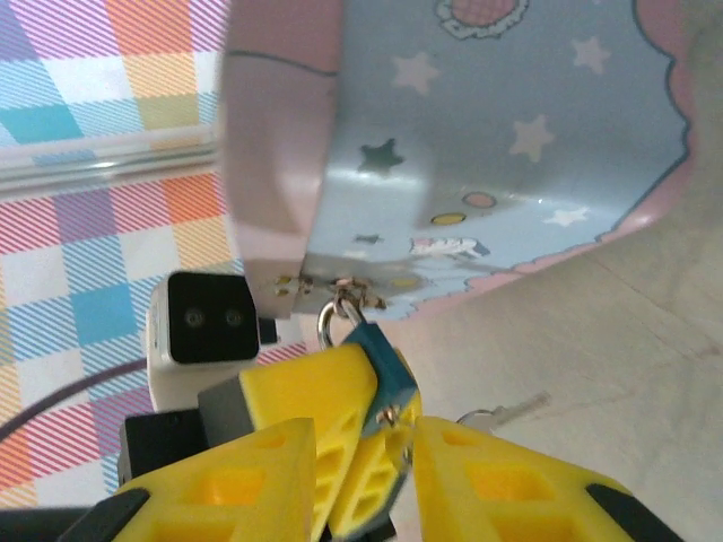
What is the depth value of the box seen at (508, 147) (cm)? about 6.3 centimeters
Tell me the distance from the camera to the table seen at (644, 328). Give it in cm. about 14.7 centimeters
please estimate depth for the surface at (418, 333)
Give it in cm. about 31.2 centimeters
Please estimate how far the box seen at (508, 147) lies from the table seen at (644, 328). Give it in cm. about 11.8 centimeters
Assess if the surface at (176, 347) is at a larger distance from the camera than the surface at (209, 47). no
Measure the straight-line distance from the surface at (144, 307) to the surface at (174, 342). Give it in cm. about 63.1 centimeters
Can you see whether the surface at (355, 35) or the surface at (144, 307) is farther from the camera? the surface at (144, 307)
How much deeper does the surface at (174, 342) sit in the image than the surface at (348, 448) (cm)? about 5.6 centimeters
